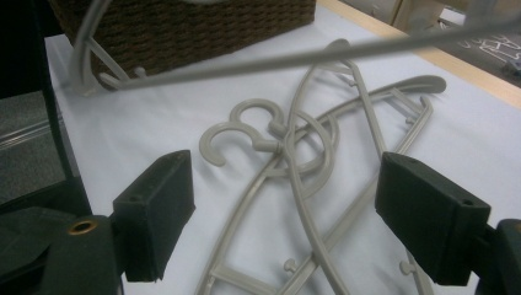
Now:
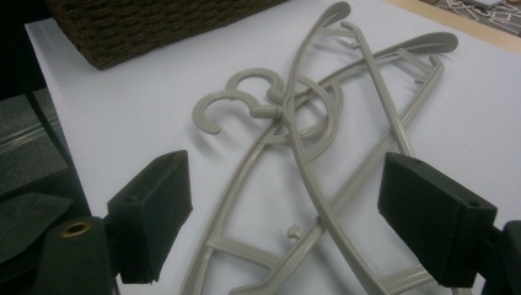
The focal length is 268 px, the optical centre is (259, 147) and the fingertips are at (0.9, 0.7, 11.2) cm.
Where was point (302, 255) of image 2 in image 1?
[298, 288]
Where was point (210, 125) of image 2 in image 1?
[216, 157]
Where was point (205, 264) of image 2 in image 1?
[208, 293]
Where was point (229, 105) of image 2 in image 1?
[233, 136]
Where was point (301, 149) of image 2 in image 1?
[299, 184]
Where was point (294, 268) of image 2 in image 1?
out of view
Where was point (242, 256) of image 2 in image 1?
[242, 286]
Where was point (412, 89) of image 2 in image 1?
[403, 127]
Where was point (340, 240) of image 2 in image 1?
[330, 273]
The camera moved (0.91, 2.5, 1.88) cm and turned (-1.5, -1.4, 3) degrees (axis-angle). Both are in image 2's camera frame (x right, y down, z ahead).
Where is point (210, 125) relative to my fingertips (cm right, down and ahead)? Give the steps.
Same point in image 1: (216, 157)
Lens distortion: small
With the camera's turn undone = (216, 157) rotated by (1.5, 1.4, -3) degrees = (223, 152)
Parallax in y = 152 - 125 = 27 px
Pixels from centre = 152 - 147 = 5 px
Depth = (focal length · move down - pixels from centre · move ahead) / parallax = (268 · 2.5 - 5 · 1.88) / 27 = (670 - 9.4) / 27 = 660.6 / 27 = 24.5 cm
Right of the camera = (x - centre x) · depth / focal length = (210 - 259) · 24.5 / 268 = -4.5 cm
Down from the camera = (y - centre y) · depth / focal length = (125 - 147) · 24.5 / 268 = -2.0 cm
From the fingertips = (right, down, depth) - fingertips = (-4.5, -2.0, 24.5) - (0.9, 0.7, 11.2) = (-5.4, -2.7, 13.3) cm
Between the fingers? no
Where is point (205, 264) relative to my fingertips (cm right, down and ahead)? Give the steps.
Same point in image 1: (208, 293)
Lens distortion: small
With the camera's turn undone = (208, 293) rotated by (1.5, 1.4, -3) degrees = (223, 286)
Parallax in y = 286 - 264 = 22 px
Pixels from centre = 286 - 147 = 139 px
Depth = (focal length · move down - pixels from centre · move ahead) / parallax = (268 · 2.5 - 139 · 1.88) / 22 = (670 - 261.32) / 22 = 408.68 / 22 = 18.6 cm
Right of the camera = (x - centre x) · depth / focal length = (205 - 259) · 18.6 / 268 = -3.7 cm
Down from the camera = (y - centre y) · depth / focal length = (264 - 147) · 18.6 / 268 = 8.1 cm
From the fingertips = (right, down, depth) - fingertips = (-3.7, 8.1, 18.6) - (0.9, 0.7, 11.2) = (-4.6, 7.4, 7.4) cm
Between the fingers? no
